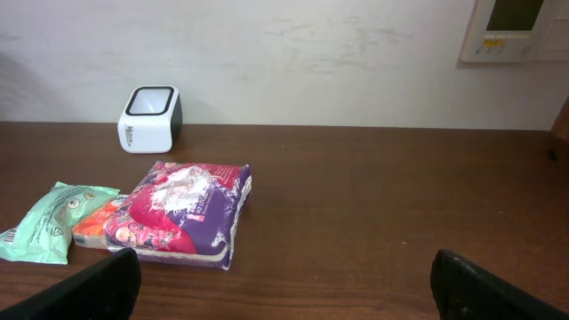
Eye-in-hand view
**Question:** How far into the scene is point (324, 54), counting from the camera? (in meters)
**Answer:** The camera is 0.547 m from point (324, 54).

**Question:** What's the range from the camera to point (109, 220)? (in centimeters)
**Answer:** Roughly 28.3 cm.

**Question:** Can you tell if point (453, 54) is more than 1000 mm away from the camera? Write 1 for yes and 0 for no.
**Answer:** 0

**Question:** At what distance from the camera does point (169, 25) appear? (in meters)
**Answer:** Depth: 0.531 m.

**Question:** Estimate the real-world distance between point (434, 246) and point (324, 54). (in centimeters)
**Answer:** It comes to 38.3 cm.

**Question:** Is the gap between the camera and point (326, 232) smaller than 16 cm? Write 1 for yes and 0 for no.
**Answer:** 0

